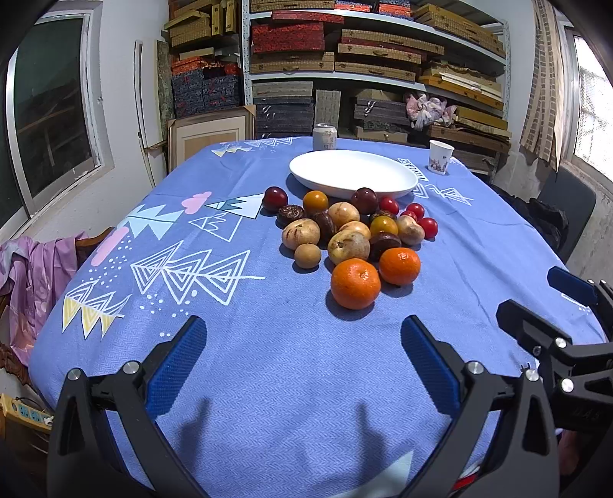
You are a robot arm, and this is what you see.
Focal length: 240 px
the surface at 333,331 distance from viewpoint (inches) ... 7.9
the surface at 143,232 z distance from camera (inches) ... 12.6
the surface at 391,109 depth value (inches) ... 49.9
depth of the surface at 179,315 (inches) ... 8.3
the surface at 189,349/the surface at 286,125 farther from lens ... surface at 286,125
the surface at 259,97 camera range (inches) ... 51.2
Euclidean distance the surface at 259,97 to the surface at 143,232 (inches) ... 55.0
